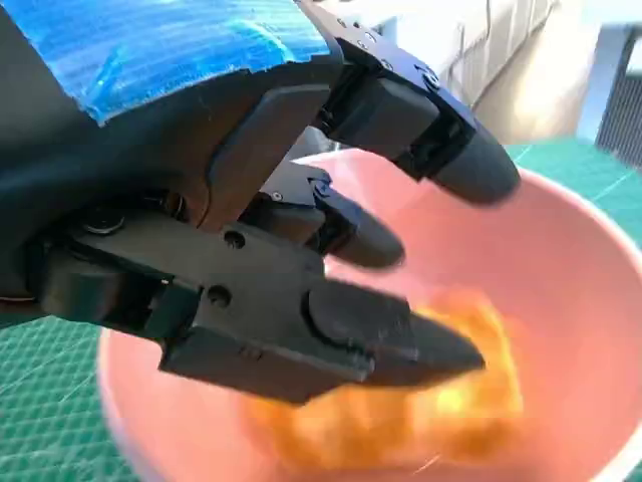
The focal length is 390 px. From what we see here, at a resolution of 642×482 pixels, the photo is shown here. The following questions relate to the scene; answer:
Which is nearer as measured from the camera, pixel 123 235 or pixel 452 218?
pixel 123 235

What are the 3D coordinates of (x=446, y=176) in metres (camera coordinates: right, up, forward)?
(0.039, 0.021, 0.120)

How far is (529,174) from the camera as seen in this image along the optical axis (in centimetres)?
18.5

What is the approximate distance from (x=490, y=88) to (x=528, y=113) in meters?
0.370

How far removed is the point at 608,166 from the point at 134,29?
1.304 ft

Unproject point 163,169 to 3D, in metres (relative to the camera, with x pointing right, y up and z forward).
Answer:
(-0.025, 0.012, 0.062)

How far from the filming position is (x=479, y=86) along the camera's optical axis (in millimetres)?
1892

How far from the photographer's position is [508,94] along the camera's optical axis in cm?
189.4

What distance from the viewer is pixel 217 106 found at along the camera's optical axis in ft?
0.194

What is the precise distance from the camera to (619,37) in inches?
28.10

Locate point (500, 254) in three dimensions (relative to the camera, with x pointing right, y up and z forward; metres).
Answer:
(0.092, -0.006, 0.201)

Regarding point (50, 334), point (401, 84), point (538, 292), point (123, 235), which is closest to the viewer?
point (123, 235)

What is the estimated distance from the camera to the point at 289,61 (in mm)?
62

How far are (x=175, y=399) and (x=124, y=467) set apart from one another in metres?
0.094

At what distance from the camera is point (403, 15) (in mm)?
1165

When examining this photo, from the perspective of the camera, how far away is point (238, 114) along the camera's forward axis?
63 millimetres

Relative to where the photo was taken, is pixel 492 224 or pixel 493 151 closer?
pixel 493 151

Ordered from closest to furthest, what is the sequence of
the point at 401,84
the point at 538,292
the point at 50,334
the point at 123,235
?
the point at 123,235 → the point at 401,84 → the point at 538,292 → the point at 50,334

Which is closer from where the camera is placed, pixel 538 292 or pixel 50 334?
pixel 538 292

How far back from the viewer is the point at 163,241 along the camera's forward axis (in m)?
0.063

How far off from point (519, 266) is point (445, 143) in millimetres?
105

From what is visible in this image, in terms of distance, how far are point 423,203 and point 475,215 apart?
0.095 ft
